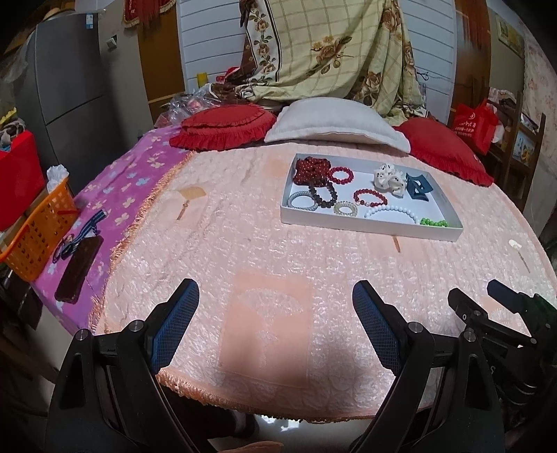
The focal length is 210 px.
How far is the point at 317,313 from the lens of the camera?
233 millimetres

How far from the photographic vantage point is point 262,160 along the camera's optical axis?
20.10 inches

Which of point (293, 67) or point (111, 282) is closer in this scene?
point (111, 282)

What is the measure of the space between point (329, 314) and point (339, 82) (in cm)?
98.7

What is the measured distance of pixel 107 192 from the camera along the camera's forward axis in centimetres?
48.1

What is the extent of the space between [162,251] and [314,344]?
262 mm

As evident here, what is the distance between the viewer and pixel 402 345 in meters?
0.060

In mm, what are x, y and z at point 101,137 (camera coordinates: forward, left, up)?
(1009, 1200, 626)

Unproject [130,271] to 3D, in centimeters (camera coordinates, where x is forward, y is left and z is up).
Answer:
(27.8, 23.0, -6.8)

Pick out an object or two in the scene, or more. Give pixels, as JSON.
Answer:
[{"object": "orange plastic basket", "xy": [33, 240]}]

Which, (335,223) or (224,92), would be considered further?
(224,92)

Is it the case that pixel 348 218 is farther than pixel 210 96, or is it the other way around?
pixel 210 96

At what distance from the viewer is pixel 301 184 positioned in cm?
42.1

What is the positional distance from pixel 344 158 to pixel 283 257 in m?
0.293

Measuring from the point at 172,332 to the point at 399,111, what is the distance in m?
1.316

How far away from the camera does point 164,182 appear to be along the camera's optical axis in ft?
1.566

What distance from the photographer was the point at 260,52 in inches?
33.34

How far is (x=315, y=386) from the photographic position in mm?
170
